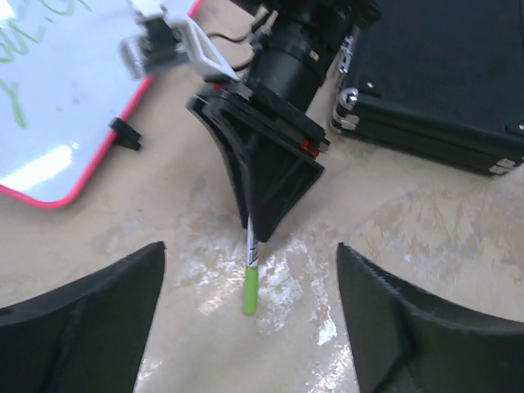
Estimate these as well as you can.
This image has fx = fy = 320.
### How far is the glossy whiteboard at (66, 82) laterally from where the fingertips are (mm)? Digits only. Positive means right.
-185

### Would the green marker remain out ahead of the end effector after it moves 31 mm forward? Reply YES or NO.
YES

### What is the remaining forward travel for the fingers to reach the glossy whiteboard (mm)? Digits only.
210

